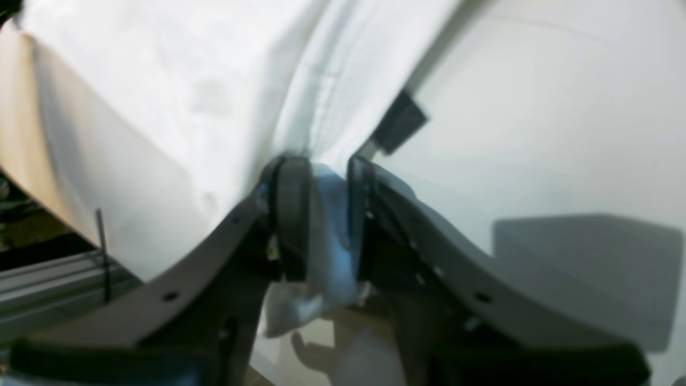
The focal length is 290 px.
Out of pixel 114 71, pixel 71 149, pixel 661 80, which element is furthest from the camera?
pixel 71 149

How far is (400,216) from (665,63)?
0.08 metres

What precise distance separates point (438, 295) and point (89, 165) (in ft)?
1.11

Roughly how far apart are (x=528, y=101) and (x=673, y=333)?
0.255 feet

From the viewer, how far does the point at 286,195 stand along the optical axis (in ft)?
0.30

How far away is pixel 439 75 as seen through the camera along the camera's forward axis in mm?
103

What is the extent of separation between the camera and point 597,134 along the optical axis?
82 mm

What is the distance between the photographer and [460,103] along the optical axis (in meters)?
0.10

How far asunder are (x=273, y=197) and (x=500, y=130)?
7.6cm

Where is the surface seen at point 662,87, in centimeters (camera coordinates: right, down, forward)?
(8.2, -2.7, 7.4)

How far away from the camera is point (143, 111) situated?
0.20 metres

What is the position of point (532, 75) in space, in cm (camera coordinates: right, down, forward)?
(5.7, -3.6, 8.8)

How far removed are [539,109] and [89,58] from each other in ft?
1.01

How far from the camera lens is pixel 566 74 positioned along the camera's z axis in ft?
0.27

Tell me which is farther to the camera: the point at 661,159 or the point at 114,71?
the point at 114,71

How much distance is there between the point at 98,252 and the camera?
29.1cm

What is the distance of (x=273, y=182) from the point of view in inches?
3.69

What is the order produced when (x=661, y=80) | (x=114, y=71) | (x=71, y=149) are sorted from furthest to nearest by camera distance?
(x=71, y=149) → (x=114, y=71) → (x=661, y=80)

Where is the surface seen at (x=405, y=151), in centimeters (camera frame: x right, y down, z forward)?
(2.4, -1.6, 11.2)

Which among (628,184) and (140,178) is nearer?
(628,184)

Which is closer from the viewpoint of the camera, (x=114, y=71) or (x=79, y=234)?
(x=114, y=71)

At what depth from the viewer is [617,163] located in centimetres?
8.1

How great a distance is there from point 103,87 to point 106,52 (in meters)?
0.03
